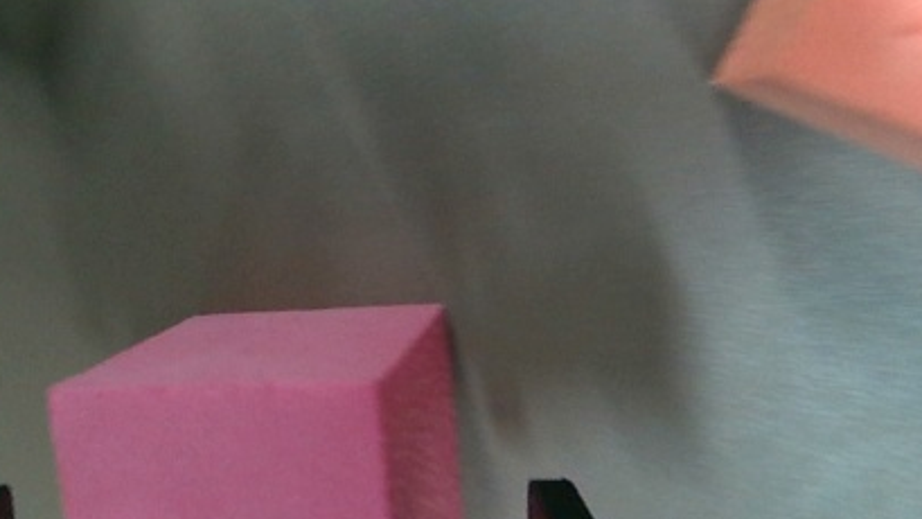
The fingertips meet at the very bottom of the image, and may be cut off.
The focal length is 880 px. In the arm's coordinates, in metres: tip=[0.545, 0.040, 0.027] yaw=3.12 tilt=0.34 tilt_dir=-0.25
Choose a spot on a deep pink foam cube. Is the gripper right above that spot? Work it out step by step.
Deep pink foam cube: at (260, 502)
Spot straight below the gripper: (275, 495)
Gap right in the picture ≈ 0.012 m
Gap up in the picture ≈ 0.013 m
Picture right, in the arm's axes = (cos(yaw), sin(yaw)) = (cos(3.12), sin(3.12)) = (-1.000, 0.022)
Picture up, in the arm's axes = (-sin(yaw), cos(yaw)) = (-0.022, -1.000)
Move = gap right · picture right + gap up · picture up = 0.012 · (-1.000, 0.022) + 0.013 · (-0.022, -1.000) = (-0.012, -0.013) m
Target = tip + move = (0.545, 0.040) + (-0.012, -0.013) = (0.533, 0.027) m
Length of the move = √((-0.012)² + (-0.013)²) = 0.018 m
Lined up (within 0.02 m)? 0.018 < 0.02, so yes
